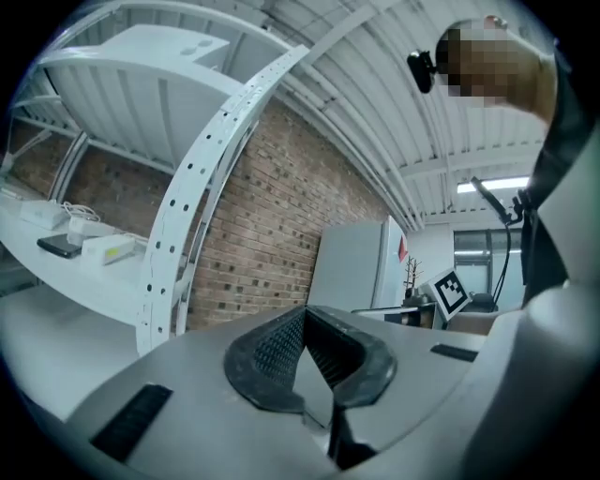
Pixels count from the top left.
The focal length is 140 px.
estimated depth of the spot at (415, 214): 234.1 centimeters.
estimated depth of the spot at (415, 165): 169.2 centimeters.
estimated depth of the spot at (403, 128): 127.0 centimeters.
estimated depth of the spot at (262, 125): 93.6 centimeters.
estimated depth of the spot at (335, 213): 142.4 centimeters.
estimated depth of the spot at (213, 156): 18.0 centimeters.
